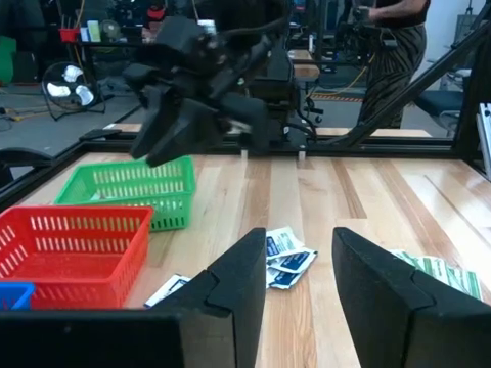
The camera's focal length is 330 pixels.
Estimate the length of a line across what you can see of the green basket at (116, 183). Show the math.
Real size ~ 15.0 cm
Edge pixels: (54, 203), (193, 192)
Size in pixels = sqrt((193 - 54)**2 + (203 - 192)**2) = 139 px
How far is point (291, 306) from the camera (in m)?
0.31
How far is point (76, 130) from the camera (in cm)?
335.9
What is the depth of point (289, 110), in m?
0.61
